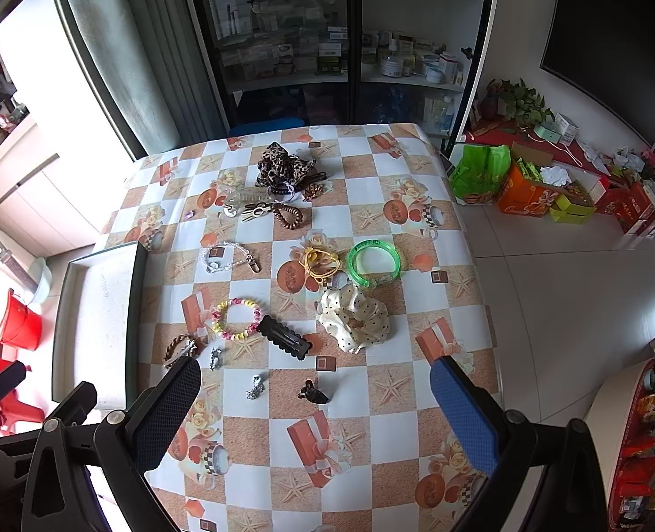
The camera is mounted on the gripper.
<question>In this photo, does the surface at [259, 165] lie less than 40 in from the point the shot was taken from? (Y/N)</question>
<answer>Y</answer>
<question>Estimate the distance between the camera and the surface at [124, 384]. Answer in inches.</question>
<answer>11.0 in</answer>
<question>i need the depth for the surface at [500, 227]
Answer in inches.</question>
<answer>44.6 in</answer>
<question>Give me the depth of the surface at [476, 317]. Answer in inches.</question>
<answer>13.7 in</answer>
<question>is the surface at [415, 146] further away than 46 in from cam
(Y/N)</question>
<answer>N</answer>
